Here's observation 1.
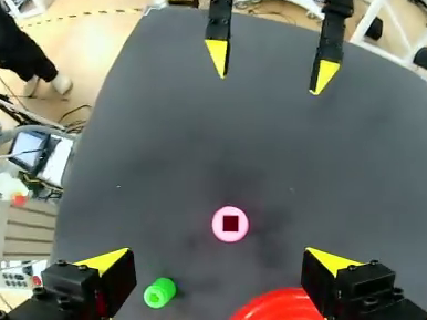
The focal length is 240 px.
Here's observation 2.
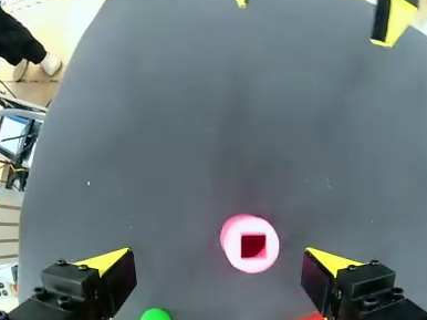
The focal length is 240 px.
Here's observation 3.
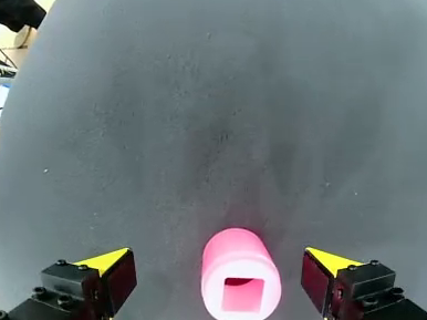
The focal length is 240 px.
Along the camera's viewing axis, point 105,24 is 15.8 centimeters out.
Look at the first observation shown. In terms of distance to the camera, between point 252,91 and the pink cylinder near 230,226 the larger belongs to point 252,91.
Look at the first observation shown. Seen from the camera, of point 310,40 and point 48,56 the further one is point 48,56.
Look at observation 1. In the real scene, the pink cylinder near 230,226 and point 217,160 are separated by 10.0 centimeters, point to point.
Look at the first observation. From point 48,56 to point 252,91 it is 198.9 centimeters.
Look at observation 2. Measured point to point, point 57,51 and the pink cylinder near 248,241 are 170.9 centimeters apart.
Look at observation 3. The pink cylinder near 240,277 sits 8.3 centimeters from the camera.
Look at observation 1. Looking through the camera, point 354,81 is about 33.7 centimeters away.
